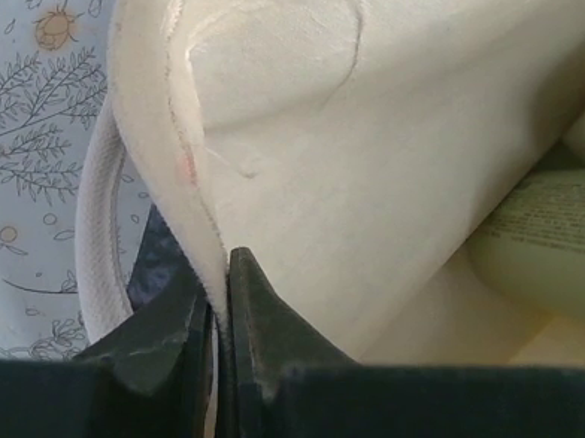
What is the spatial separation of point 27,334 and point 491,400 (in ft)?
0.970

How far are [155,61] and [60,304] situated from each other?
204mm

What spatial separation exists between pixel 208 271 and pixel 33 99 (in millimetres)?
210

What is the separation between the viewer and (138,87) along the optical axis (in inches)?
4.60

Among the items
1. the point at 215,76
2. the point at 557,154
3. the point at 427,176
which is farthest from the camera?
the point at 557,154

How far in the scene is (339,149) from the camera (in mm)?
224

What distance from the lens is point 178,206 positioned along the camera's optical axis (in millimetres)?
120

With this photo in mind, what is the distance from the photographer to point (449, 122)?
246 mm

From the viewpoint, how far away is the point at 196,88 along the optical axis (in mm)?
151

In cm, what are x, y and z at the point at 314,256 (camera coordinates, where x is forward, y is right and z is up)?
(24.6, 0.8, -1.6)

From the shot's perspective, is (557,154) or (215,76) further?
(557,154)

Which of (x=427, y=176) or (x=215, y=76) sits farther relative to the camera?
(x=427, y=176)

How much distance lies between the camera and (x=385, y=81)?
0.194 metres

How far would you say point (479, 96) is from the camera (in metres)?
0.242

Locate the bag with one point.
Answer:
[346, 90]

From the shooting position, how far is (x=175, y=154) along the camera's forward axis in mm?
124

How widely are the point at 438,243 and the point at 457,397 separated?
24.3cm

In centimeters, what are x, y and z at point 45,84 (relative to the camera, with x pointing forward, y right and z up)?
(27.9, -12.5, 6.8)
